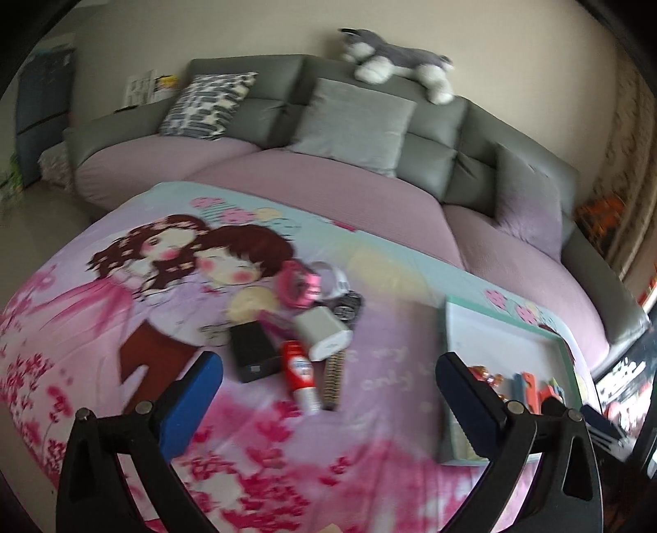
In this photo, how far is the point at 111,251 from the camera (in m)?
0.28

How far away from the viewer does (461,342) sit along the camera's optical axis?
30.6 centimetres

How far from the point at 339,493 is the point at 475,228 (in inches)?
32.20

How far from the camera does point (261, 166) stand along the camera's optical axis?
66.5cm

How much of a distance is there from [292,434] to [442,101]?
1200mm

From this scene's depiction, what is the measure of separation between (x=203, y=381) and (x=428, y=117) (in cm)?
116.5

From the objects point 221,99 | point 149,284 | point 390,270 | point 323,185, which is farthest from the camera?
point 221,99

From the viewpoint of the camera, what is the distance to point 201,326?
248mm

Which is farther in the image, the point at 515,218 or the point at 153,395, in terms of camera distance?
the point at 515,218

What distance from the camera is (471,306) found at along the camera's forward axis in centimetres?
33.2

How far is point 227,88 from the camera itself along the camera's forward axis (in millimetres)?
794

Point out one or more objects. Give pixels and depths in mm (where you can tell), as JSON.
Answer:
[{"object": "bench", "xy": [103, 369]}, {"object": "cartoon cloth", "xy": [123, 328], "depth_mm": 211}]

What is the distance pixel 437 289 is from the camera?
1.266 feet

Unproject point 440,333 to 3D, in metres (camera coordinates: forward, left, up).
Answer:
(0.316, -0.155, -0.069)

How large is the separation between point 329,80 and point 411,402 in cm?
112.0

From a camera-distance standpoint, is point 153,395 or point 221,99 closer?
point 153,395

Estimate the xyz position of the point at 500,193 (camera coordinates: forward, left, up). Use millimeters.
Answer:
(767, -673, 346)

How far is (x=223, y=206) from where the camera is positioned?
1.430 feet
